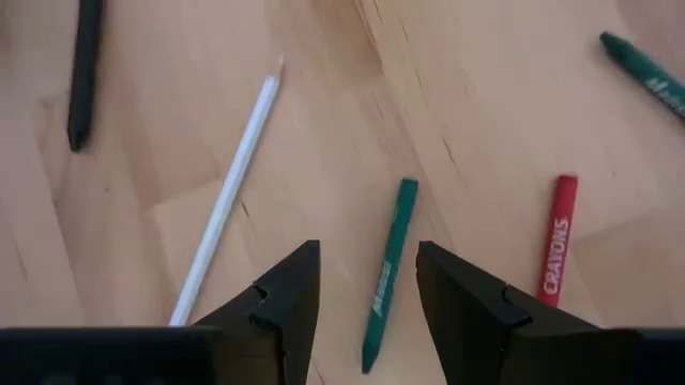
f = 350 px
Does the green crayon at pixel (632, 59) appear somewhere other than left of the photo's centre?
yes

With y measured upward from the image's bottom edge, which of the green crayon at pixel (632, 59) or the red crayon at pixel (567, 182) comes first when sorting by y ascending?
the red crayon

